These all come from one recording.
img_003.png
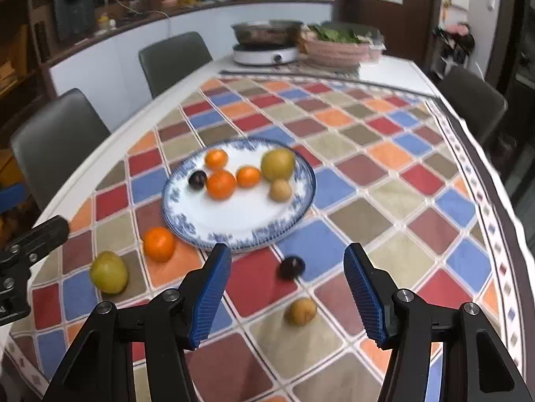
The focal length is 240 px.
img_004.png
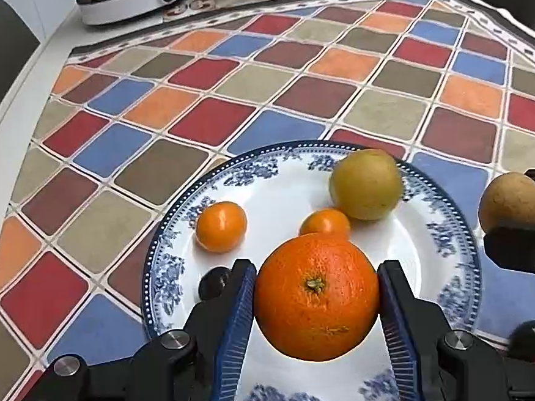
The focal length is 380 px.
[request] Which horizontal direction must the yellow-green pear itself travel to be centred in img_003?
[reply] right
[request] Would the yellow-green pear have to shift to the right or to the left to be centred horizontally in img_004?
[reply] left
